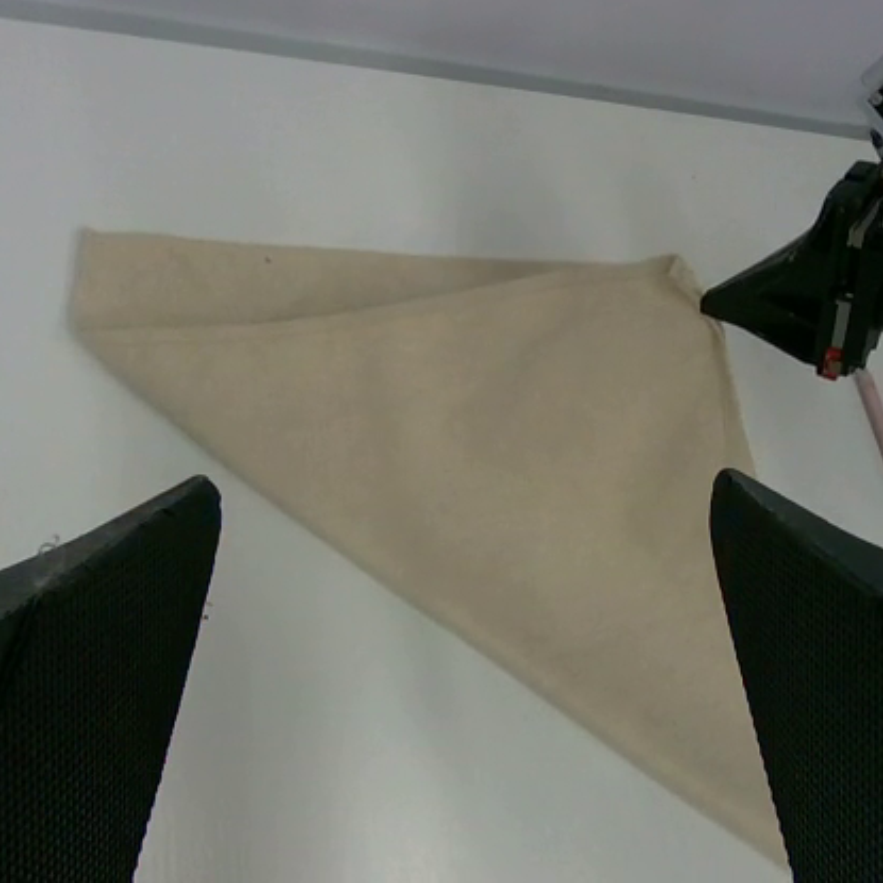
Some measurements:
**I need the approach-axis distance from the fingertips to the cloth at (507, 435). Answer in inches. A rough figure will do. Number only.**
10

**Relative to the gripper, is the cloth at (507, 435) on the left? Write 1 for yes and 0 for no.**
0

